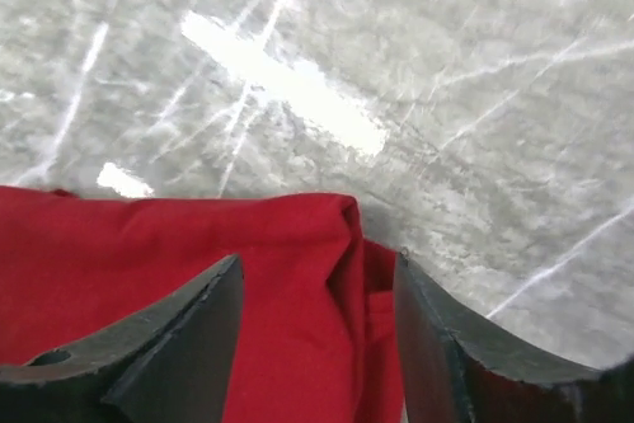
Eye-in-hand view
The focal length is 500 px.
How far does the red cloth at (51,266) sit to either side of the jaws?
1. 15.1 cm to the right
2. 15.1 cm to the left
2.
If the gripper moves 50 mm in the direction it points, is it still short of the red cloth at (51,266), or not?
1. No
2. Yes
2.
